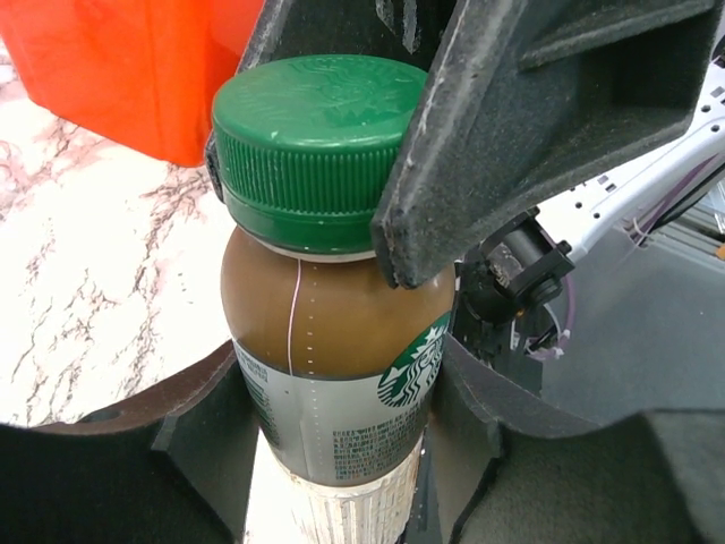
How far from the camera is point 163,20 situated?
39.5 centimetres

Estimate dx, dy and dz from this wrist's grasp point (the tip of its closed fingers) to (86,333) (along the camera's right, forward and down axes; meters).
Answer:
(-0.249, 0.253, 0.033)

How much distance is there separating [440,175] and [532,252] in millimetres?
394

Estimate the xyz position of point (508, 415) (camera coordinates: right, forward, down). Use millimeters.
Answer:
(24, 75, 23)

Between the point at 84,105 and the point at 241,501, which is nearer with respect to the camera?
the point at 241,501

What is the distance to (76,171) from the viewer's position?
1.631ft

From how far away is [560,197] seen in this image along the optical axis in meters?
0.414

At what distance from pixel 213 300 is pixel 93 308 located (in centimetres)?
10.9

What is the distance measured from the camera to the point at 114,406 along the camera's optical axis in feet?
0.259

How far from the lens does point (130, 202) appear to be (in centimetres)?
49.5

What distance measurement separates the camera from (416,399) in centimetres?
10.0

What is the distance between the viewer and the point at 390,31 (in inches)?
4.45

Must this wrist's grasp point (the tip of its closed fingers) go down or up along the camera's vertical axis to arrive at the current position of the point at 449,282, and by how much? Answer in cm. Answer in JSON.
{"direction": "up", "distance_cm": 1.8}

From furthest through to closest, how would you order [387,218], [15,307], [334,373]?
[15,307]
[334,373]
[387,218]

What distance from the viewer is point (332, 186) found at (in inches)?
2.51

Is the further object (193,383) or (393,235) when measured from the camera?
(193,383)

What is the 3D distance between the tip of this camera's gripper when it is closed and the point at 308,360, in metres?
0.068

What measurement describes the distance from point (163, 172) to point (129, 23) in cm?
16.8

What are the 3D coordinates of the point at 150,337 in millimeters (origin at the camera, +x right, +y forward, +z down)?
(-204, 416, 56)

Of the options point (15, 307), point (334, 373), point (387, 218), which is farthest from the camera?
point (15, 307)

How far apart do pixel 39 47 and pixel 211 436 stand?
56.9 cm

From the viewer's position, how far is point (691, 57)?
0.285 feet

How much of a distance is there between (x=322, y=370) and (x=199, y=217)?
0.473 metres

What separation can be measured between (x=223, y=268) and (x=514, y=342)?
49.3 centimetres

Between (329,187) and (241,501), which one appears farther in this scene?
(241,501)

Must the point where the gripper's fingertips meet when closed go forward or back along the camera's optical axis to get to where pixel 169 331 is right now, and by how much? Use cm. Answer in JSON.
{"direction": "forward", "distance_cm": 27.6}

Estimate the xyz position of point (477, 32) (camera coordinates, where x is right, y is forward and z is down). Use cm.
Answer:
(1.5, 6.1, -3.4)
